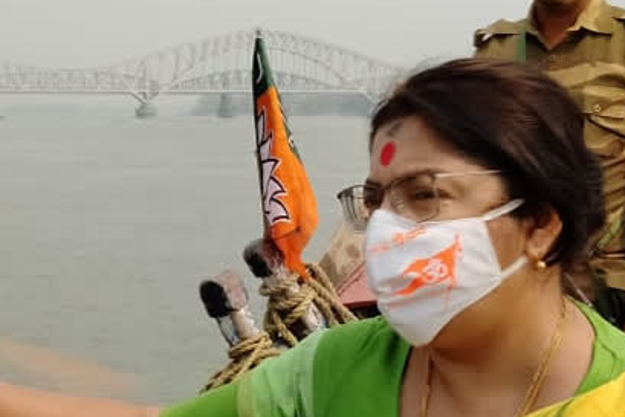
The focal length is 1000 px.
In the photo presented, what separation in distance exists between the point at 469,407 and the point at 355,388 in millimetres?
135

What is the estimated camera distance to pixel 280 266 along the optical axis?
2853mm

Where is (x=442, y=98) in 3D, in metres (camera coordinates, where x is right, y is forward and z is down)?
(0.14, 1.07, -0.12)

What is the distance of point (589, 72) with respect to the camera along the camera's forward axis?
2432 millimetres

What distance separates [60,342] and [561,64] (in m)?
7.38

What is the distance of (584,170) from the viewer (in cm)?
111

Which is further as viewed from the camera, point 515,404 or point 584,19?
point 584,19

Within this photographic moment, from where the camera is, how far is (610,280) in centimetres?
248

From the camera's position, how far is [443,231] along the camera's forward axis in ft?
3.57

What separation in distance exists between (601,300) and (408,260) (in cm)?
155

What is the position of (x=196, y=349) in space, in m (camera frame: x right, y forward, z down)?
(-1.04, 8.91, 1.26)

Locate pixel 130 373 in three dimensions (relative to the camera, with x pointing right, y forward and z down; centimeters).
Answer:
(-148, 805, 134)

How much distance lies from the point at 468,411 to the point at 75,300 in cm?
1023

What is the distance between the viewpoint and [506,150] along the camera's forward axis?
1.04m

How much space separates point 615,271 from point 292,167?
1.00m

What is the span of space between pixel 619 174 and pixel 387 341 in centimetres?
144

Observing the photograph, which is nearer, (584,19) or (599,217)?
(599,217)

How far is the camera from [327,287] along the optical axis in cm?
306

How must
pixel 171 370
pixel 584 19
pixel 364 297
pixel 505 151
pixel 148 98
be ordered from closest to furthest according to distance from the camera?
pixel 505 151, pixel 584 19, pixel 364 297, pixel 171 370, pixel 148 98

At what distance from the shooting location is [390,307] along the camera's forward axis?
1116 millimetres

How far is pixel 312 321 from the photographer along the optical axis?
2.88 meters

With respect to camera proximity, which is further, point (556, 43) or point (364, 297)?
point (364, 297)

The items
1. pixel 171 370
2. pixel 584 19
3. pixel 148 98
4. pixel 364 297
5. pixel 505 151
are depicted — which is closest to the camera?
pixel 505 151
